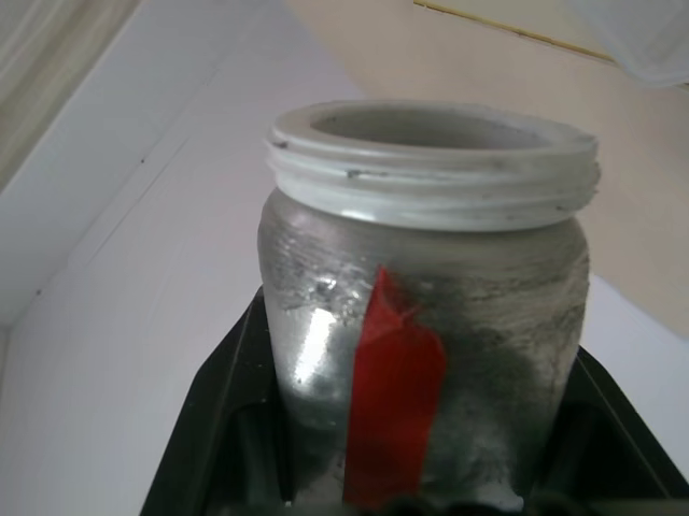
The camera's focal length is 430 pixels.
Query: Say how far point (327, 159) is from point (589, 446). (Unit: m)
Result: 0.056
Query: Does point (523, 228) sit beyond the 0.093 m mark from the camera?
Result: No
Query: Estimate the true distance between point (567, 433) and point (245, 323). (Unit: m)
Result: 0.053
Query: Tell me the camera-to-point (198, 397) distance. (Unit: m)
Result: 0.061
